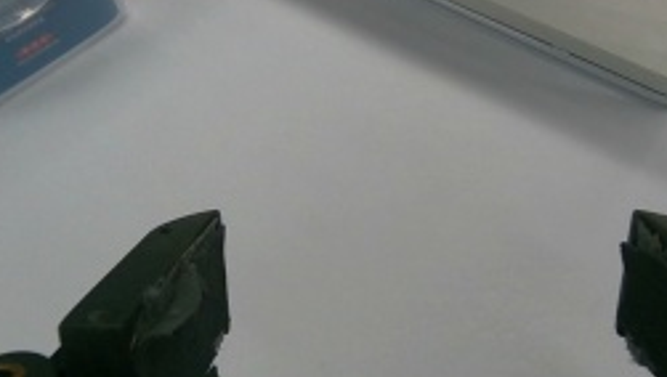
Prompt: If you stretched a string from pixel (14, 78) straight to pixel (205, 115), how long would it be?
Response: Roughly 9.5 cm

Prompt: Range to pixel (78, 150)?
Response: Roughly 26.9 cm

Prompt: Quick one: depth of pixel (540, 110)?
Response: Roughly 26.3 cm

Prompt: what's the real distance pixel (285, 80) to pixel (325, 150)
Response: Roughly 4.9 cm

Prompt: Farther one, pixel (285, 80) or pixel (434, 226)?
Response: Pixel (285, 80)

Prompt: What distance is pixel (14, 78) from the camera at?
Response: Roughly 28.8 cm

